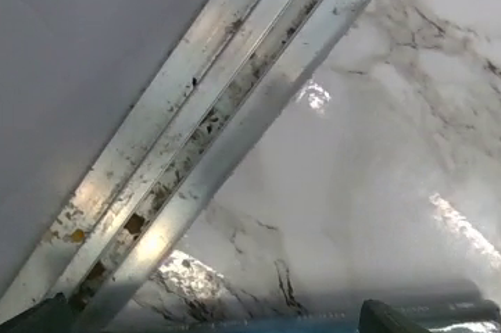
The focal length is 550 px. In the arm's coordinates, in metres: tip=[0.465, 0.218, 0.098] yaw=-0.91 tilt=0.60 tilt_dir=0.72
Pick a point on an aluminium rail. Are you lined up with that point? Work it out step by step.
Aluminium rail: at (222, 85)
Spot straight below the gripper: (230, 239)
Gap right in the picture ≈ -0.003 m
Gap up in the picture ≈ 0.061 m
Picture right, in the arm's axes = (cos(yaw), sin(yaw)) = (cos(-0.91), sin(-0.91)) = (0.614, -0.790)
Picture up, in the arm's axes = (-sin(yaw), cos(yaw)) = (0.790, 0.614)
Move = gap right × picture right + gap up × picture up = -0.003 × (0.614, -0.790) + 0.061 × (0.790, 0.614) = (0.046, 0.040) m
Target = tip + move = (0.465, 0.218) + (0.046, 0.040) = (0.511, 0.258) m
Distance to move = √(0.046² + 0.040²) = 0.061 m
Lined up (within 0.02 m)? 0.061 ≥ 0.02, so no
